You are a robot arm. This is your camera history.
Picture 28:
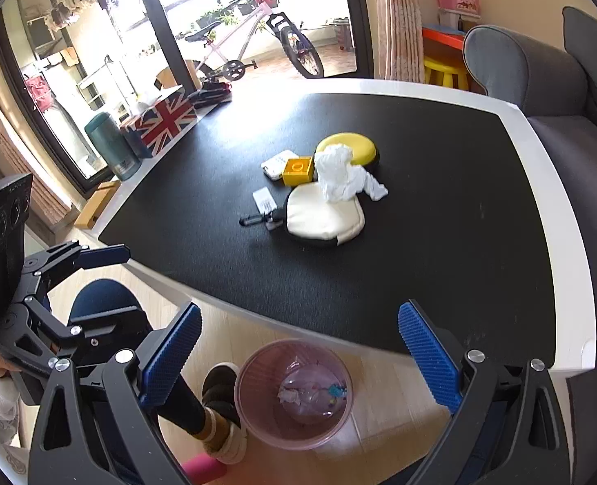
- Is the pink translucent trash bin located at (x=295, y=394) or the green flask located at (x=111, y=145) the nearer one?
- Between the pink translucent trash bin located at (x=295, y=394) and the green flask located at (x=111, y=145), the one more in the foreground is the green flask.
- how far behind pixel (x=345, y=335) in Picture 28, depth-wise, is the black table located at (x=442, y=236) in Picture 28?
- Relative to the camera, the black table located at (x=442, y=236) in Picture 28 is deeper than pixel (x=345, y=335) in Picture 28 by 29 millimetres.
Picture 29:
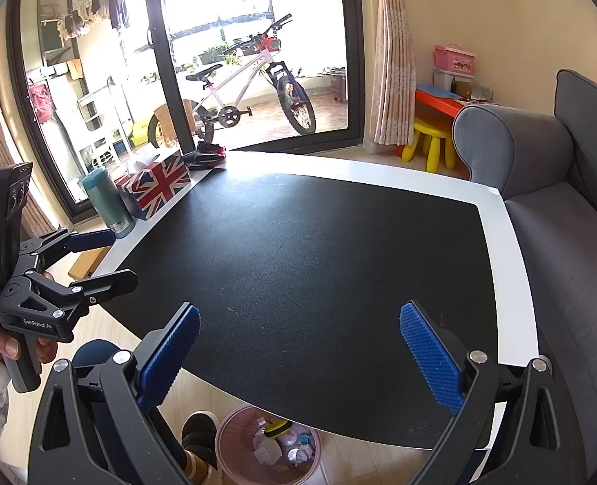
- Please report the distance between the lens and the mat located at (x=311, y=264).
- From where the picture was taken, the mat located at (x=311, y=264) is about 366 millimetres away.
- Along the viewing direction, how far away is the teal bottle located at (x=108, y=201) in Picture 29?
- The distance from the camera to the teal bottle located at (x=108, y=201) in Picture 29 is 405 millimetres.
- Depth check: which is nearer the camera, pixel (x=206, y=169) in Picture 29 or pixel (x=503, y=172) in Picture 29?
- Looking at pixel (x=206, y=169) in Picture 29 and pixel (x=503, y=172) in Picture 29, what sits nearer the lens is pixel (x=503, y=172) in Picture 29.
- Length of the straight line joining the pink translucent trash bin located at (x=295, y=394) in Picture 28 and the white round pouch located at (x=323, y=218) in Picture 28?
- Straight-line distance, the pink translucent trash bin located at (x=295, y=394) in Picture 28 to the white round pouch located at (x=323, y=218) in Picture 28: 485 millimetres.
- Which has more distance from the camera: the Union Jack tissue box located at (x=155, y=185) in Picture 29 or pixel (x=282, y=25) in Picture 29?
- Comparing how far pixel (x=282, y=25) in Picture 29 and the Union Jack tissue box located at (x=155, y=185) in Picture 29 are from the camera, the farther is pixel (x=282, y=25) in Picture 29.
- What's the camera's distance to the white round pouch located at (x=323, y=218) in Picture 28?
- From the lens, the white round pouch located at (x=323, y=218) in Picture 28 is about 239 millimetres away.
